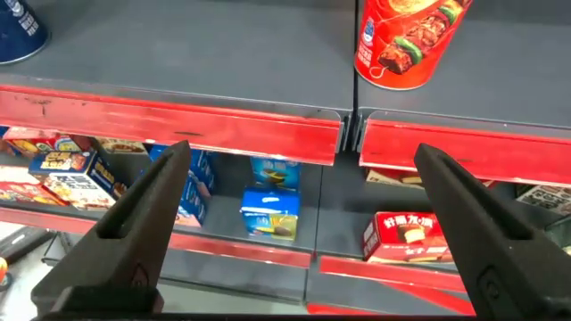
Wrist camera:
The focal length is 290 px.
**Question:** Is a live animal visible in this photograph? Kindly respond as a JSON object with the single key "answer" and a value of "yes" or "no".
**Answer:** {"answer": "no"}

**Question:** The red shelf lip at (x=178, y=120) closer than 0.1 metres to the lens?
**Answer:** No.

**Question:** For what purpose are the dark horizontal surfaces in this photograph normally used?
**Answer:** Storing or displaying goods

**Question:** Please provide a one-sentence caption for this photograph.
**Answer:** A two-fingered black gripper faces dark shelves with red edges that hold packaged goods.

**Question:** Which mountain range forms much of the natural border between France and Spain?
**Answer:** The Pyrenees

